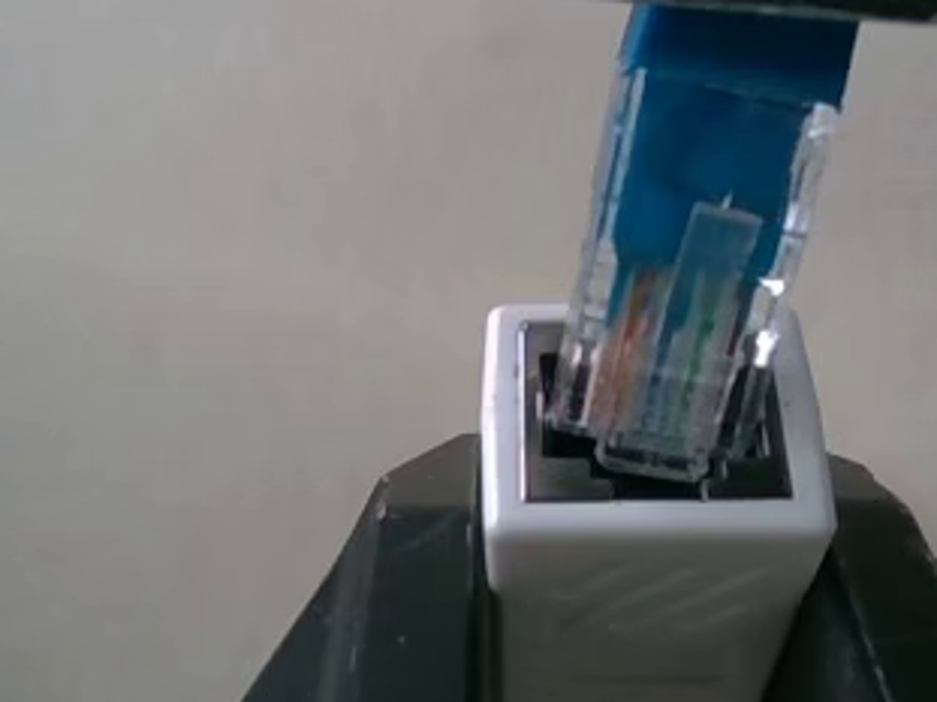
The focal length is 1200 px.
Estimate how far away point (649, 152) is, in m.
0.067
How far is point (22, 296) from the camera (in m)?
0.117
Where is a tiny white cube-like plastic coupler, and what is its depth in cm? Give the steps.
Position in the image: (649, 601)
Edge pixels: (486, 531), (833, 531)
Size in pixels = 833 - 486 = 347 px
True size ~ 2.1 cm
Depth = focal length * true size / size in pixels = 1200 * 2.1 / 347 = 7.3 cm
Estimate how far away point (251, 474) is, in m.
0.109
